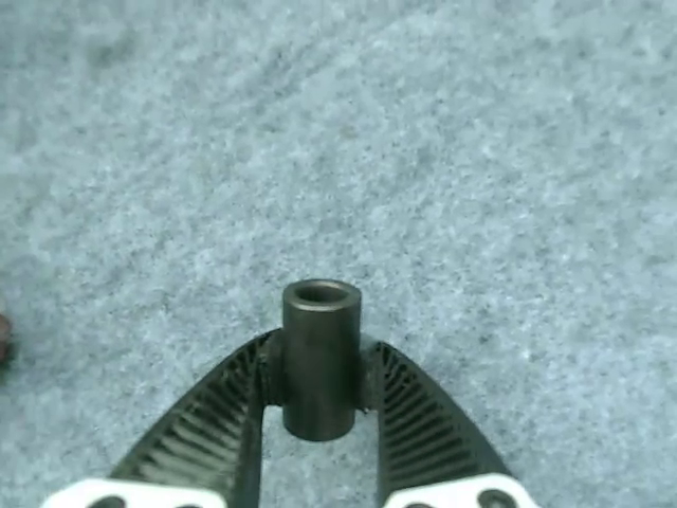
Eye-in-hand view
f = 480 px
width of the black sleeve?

0.019 m

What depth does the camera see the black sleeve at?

0.103 m

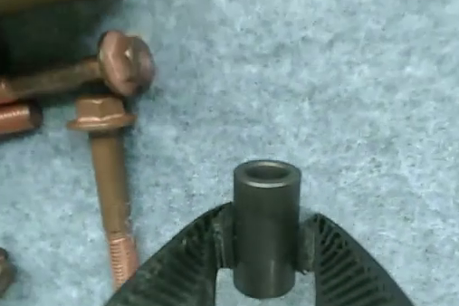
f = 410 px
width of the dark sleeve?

0.018 m

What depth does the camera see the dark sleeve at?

0.106 m

